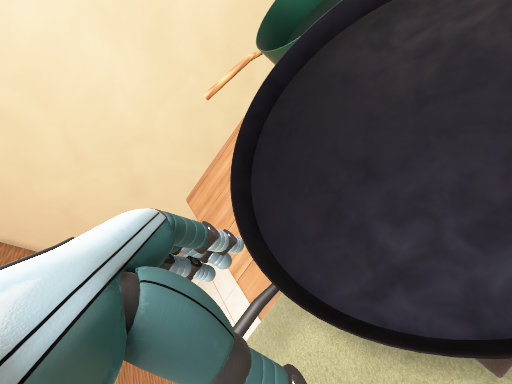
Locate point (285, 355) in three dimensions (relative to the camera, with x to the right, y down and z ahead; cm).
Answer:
(4.6, 25.3, 41.6)

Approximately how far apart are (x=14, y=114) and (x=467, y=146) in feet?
6.135

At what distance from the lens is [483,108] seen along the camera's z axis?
13.88 inches

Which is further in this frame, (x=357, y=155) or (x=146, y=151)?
(x=146, y=151)

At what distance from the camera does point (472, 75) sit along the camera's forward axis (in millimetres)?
378

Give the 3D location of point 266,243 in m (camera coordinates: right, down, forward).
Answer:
(0.019, 0.093, 0.485)

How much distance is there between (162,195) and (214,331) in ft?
6.443

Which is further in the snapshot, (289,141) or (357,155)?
(289,141)

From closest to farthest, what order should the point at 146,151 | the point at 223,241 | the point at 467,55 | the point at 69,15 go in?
the point at 223,241 < the point at 467,55 < the point at 69,15 < the point at 146,151

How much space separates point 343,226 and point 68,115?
1.667 m

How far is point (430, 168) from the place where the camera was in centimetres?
36.4

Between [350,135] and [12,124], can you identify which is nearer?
[350,135]

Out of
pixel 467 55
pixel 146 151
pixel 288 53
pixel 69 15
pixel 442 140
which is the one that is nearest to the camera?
pixel 442 140

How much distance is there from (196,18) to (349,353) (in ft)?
5.976

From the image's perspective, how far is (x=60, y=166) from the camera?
1.568 m

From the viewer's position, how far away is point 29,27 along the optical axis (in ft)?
4.225

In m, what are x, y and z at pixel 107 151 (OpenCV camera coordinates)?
(-0.913, -0.249, 1.652)

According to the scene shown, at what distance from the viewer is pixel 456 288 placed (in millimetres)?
298

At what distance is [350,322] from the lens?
329 millimetres

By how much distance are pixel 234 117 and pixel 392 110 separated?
1.617 metres

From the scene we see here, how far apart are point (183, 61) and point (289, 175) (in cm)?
146.8

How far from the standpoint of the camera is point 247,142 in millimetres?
596

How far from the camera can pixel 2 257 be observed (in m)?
1.493
